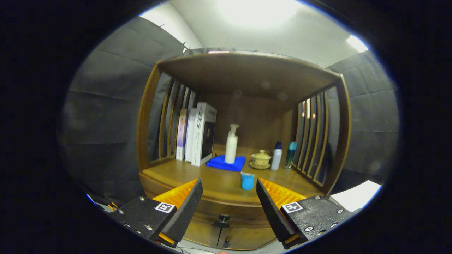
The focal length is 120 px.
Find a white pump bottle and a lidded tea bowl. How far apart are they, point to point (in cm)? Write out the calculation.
White pump bottle: pixel (231, 144), depth ≈ 45.5 cm
Lidded tea bowl: pixel (261, 159), depth ≈ 42.1 cm
Offset across the image ≈ 13.0 cm
Depth offset = 45.5 − 42.1 = 3.4 cm
Distance = √(offset across the image² + depth offset²) = √(13.0² + 3.4²) = 13.4 cm
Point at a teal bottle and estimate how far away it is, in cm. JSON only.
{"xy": [290, 151], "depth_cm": 43.4}
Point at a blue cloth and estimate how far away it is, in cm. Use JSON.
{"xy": [224, 165], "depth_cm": 41.3}
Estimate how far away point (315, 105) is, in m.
0.342
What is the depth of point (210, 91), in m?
0.528
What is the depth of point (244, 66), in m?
0.272
